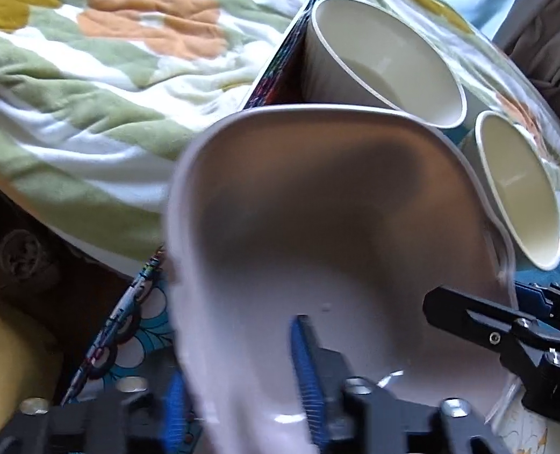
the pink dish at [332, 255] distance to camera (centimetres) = 16.8
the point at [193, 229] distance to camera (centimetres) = 10.7
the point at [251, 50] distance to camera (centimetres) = 46.6
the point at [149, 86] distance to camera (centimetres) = 37.9
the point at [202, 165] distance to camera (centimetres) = 10.4
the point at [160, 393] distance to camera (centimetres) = 7.1
